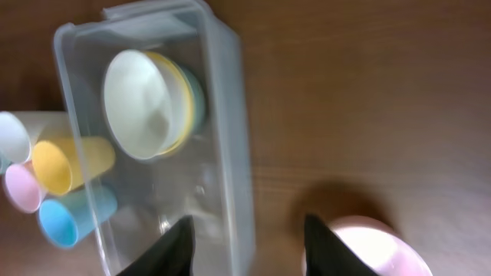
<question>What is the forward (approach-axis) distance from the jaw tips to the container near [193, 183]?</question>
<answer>Roughly 23 centimeters</answer>
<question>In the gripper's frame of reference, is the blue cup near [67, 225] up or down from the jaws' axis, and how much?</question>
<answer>Down 22 centimeters</answer>
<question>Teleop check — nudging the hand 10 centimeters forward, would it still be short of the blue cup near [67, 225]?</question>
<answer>Yep</answer>
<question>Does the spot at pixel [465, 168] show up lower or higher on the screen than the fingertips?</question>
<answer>Higher</answer>
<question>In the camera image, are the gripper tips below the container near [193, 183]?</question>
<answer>Yep</answer>
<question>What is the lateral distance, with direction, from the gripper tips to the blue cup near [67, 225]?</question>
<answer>Left 28 centimeters</answer>
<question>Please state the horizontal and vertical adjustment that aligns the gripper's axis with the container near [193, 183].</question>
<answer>Left 7 centimeters; down 14 centimeters</answer>
